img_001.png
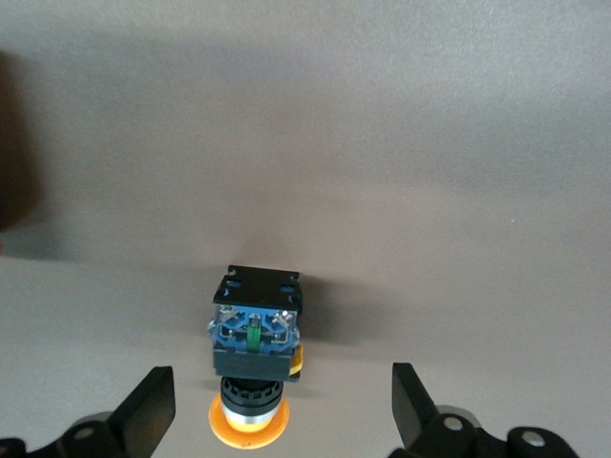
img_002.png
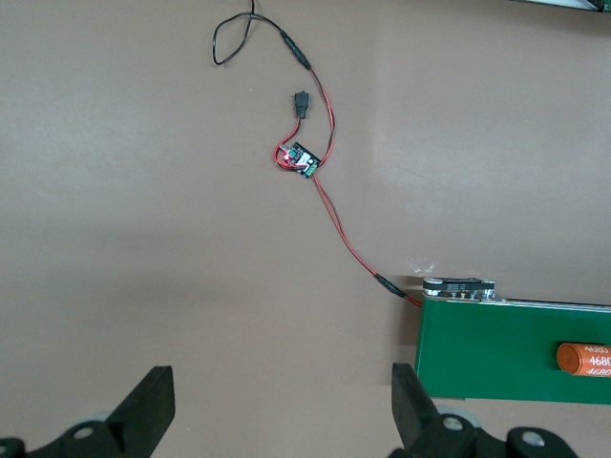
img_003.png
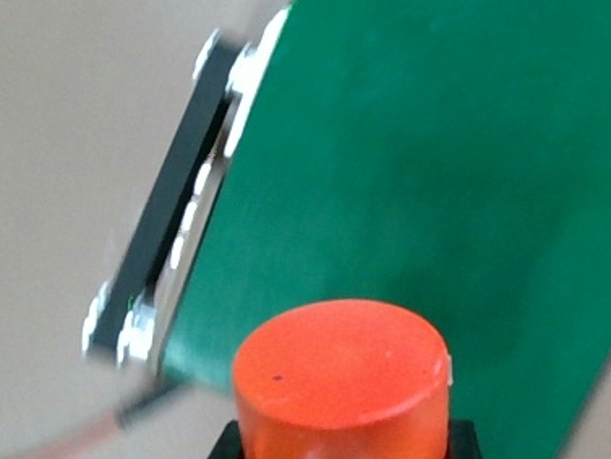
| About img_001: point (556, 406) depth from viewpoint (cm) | 20.7 |
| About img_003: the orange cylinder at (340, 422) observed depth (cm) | 11.5 |
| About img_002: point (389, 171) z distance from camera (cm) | 58.1 |
